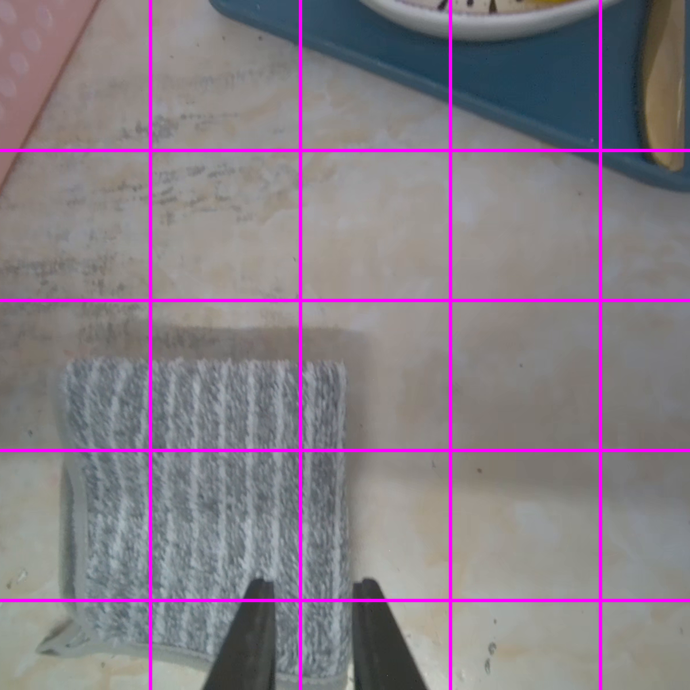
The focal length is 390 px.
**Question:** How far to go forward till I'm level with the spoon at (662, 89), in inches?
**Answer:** 5.6

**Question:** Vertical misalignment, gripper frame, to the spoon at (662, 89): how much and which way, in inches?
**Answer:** 4.4 up

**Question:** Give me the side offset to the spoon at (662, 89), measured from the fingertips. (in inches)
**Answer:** 5.8 right

